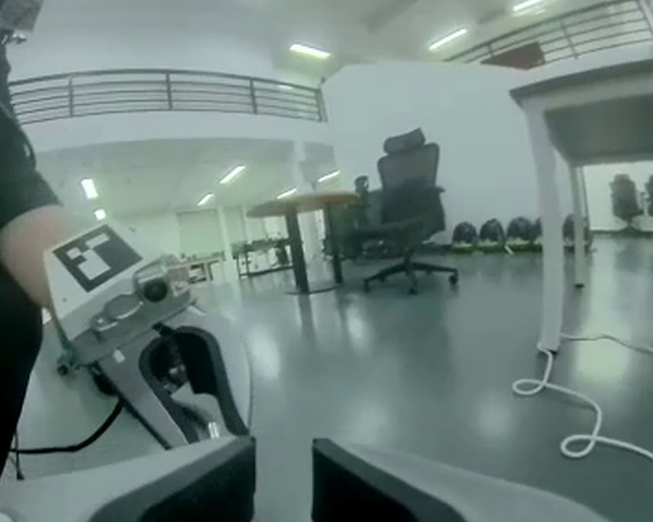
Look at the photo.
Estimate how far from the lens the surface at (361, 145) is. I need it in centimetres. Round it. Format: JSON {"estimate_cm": 480}
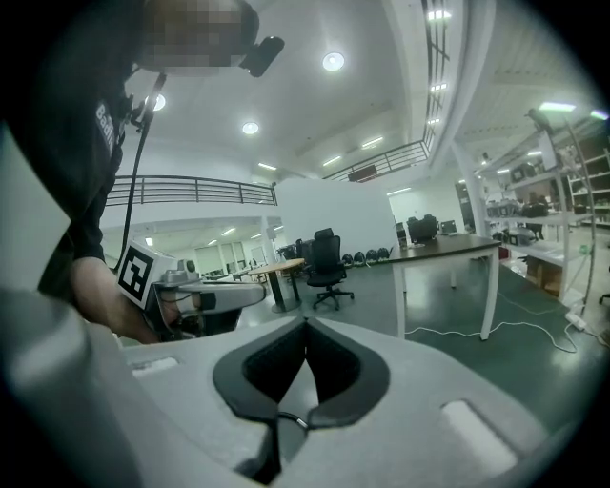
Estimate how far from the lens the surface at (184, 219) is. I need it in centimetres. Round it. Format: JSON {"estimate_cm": 308}
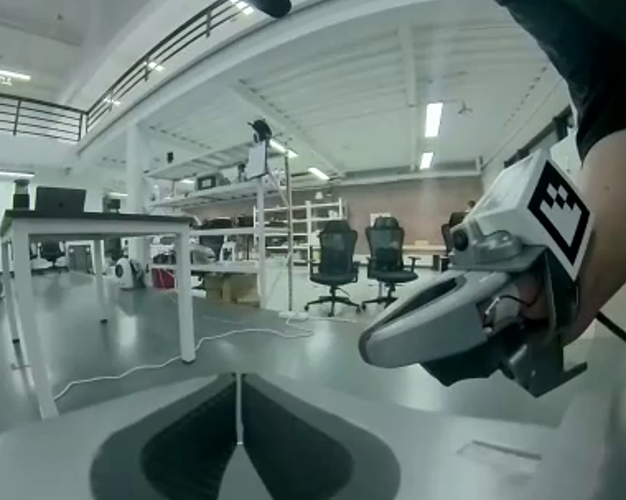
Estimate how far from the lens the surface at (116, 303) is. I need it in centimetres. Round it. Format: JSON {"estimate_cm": 199}
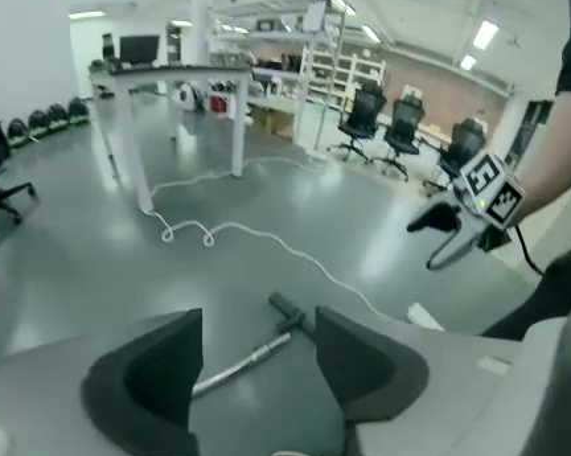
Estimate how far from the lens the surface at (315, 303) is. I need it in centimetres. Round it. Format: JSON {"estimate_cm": 87}
